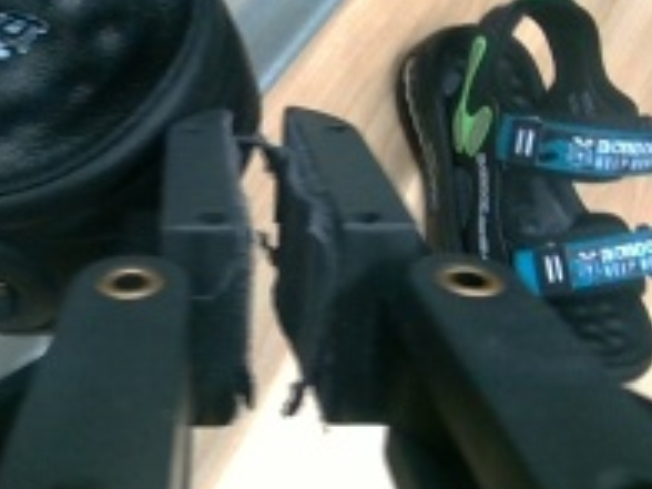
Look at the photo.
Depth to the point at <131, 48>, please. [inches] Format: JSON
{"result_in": 4.5}
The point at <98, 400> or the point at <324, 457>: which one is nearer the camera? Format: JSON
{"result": "point at <98, 400>"}
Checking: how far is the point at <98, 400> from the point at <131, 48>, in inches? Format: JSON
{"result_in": 2.8}
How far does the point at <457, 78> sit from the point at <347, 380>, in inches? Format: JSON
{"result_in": 11.4}
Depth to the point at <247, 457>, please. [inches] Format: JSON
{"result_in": 12.0}
